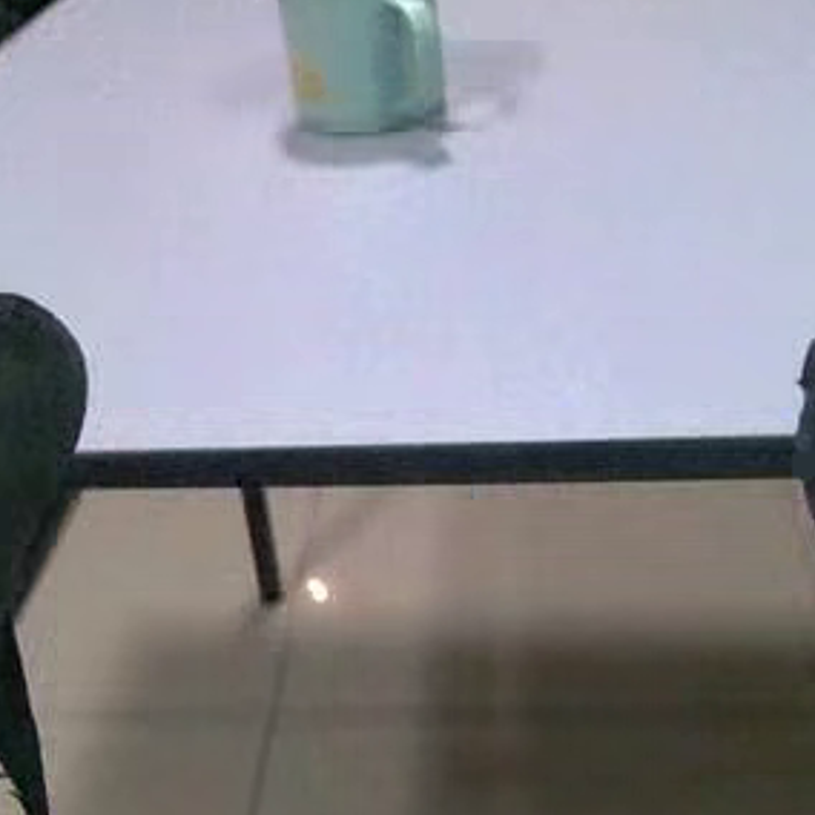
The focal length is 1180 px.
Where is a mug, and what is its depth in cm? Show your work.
Location: (363, 38)
Opposite edges: (288, 47), (439, 27)
Apparent span = √((439 - 288)² + (47 - 27)²) = 152 px
Actual span ≈ 7.1 cm
Distance = focal length · actual span / apparent span = 1180 · 7.1 / 152 = 55.1 cm
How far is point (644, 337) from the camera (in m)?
0.369
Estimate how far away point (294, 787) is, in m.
0.981
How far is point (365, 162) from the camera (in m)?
0.524
